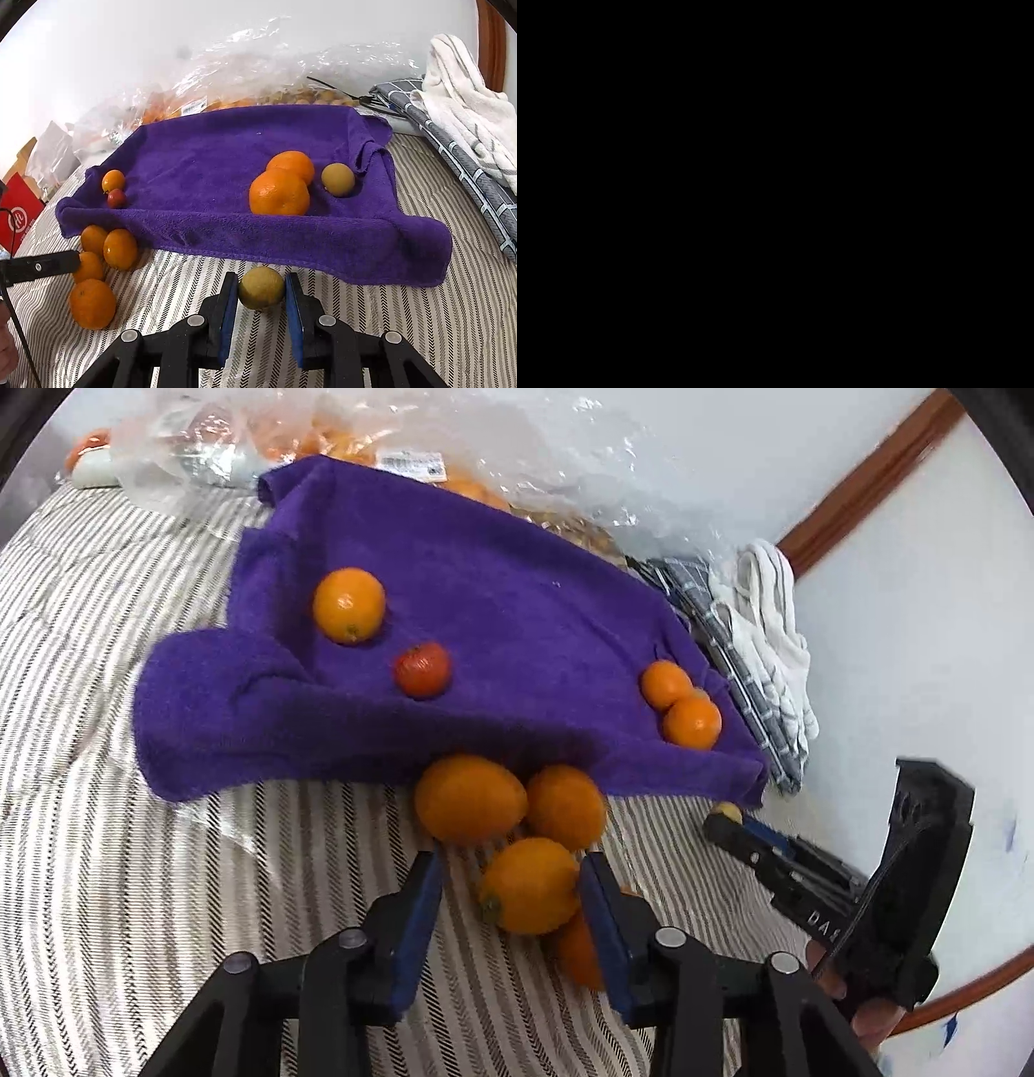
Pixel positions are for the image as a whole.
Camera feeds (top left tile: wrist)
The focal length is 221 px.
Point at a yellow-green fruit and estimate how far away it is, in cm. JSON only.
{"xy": [261, 287], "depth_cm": 10.9}
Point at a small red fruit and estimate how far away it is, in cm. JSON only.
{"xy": [117, 199], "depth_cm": 20.1}
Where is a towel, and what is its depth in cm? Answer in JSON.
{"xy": [221, 151], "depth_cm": 25.6}
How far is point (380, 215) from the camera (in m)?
0.116
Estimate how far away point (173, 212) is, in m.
0.142
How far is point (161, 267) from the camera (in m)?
0.158
